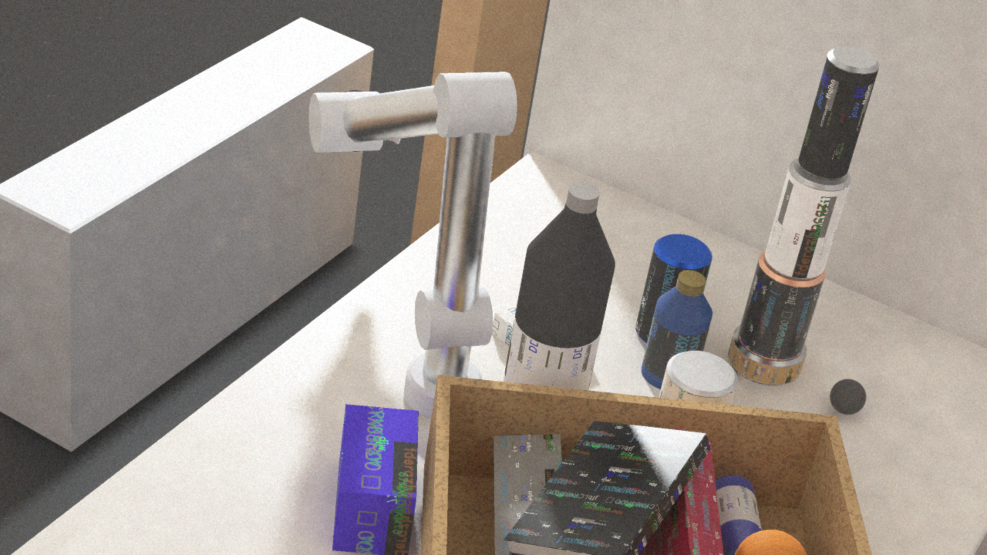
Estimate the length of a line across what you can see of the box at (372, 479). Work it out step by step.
True size ≈ 7.4 cm
Endpoints: (337, 477), (417, 483)
Apparent size = √((417 − 337)² + (483 − 477)²) = 80 px
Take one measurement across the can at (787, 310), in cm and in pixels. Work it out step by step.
True size ≈ 7.3 cm
Endpoints: (747, 299), (811, 318)
Apparent size = √((811 − 747)² + (318 − 299)²) = 67 px
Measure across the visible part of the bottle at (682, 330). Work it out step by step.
True size ≈ 6.2 cm
Endpoints: (651, 323), (707, 337)
Apparent size = √((707 − 651)² + (337 − 323)²) = 58 px
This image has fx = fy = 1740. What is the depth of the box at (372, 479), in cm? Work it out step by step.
Depth = focal length × true size / apparent size = 1740 × 7.4 / 80 = 160.9 cm
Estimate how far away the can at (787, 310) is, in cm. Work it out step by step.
Depth = focal length × true size / apparent size = 1740 × 7.3 / 67 = 189.6 cm
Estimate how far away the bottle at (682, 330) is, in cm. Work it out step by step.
Depth = focal length × true size / apparent size = 1740 × 6.2 / 58 = 186.0 cm
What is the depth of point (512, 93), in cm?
167.0
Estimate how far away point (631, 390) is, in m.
1.919
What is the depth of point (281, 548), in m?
1.652
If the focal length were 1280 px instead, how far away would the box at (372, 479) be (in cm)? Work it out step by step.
Depth = focal length × true size / apparent size = 1280 × 7.4 / 80 = 118.4 cm
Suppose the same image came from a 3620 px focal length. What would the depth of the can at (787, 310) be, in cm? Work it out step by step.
Depth = focal length × true size / apparent size = 3620 × 7.3 / 67 = 394.4 cm
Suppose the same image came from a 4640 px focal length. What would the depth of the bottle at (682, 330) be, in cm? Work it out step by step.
Depth = focal length × true size / apparent size = 4640 × 6.2 / 58 = 496.0 cm
